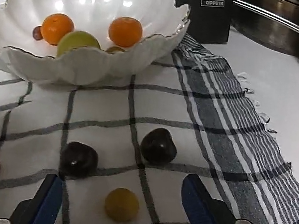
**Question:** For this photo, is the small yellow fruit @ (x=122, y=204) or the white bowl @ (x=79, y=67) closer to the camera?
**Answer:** small yellow fruit

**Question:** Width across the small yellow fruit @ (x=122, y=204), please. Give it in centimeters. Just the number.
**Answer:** 2.3

